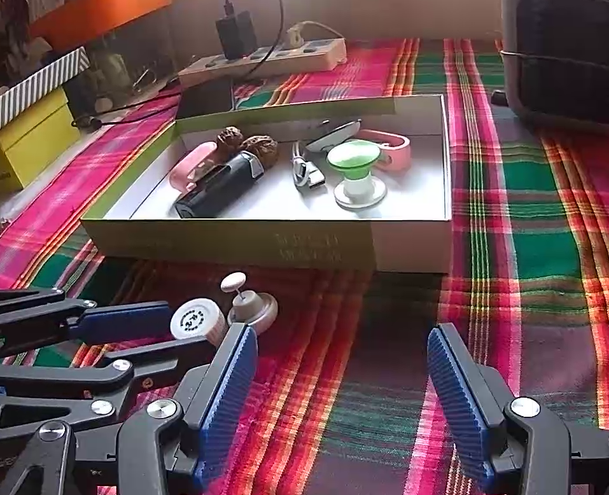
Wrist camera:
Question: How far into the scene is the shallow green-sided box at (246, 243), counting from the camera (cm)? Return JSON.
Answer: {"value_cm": 21.0}

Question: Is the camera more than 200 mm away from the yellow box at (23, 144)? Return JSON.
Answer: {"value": true}

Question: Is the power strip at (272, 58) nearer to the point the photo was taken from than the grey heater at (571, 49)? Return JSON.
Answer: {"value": false}

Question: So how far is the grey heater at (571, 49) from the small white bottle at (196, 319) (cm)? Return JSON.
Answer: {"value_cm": 30.5}

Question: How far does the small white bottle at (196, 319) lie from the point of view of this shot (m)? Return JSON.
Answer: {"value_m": 0.180}

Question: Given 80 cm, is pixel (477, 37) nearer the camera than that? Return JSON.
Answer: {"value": true}

